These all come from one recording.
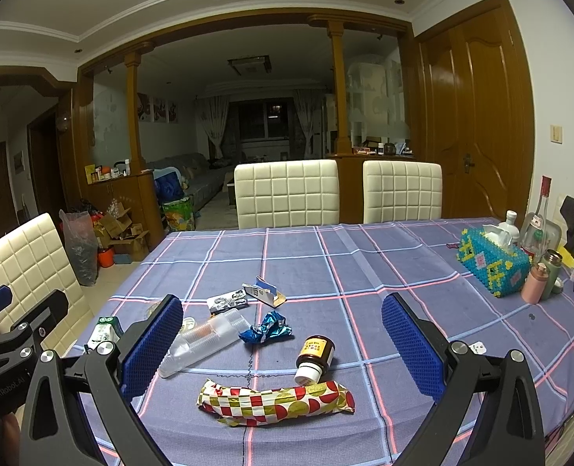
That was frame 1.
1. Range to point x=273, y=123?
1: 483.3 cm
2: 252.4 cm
1
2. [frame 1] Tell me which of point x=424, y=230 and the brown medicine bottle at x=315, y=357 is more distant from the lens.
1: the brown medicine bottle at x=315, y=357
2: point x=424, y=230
2
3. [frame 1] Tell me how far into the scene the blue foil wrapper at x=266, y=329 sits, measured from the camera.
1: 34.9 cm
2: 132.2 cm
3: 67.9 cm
1
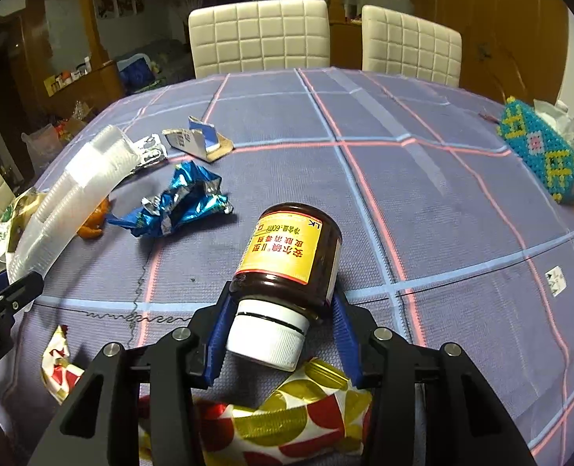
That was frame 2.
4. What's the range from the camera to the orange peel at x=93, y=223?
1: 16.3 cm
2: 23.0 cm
1
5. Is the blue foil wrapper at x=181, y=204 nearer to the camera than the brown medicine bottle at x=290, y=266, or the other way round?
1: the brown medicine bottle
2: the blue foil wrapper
1
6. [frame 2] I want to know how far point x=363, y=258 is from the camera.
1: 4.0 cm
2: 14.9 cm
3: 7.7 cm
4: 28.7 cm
2
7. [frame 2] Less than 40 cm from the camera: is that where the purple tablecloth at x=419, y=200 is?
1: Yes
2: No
1
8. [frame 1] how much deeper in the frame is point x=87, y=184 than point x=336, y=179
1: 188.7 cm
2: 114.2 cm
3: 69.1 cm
2
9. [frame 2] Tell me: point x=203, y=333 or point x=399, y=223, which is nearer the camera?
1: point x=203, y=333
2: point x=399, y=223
1
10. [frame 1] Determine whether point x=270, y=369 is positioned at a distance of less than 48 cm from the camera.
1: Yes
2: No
1
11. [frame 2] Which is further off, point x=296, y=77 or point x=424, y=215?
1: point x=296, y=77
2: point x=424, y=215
1
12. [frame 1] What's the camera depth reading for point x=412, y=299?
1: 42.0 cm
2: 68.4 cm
1
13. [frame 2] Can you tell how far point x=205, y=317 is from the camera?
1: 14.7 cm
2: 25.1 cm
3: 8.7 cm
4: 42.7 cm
3
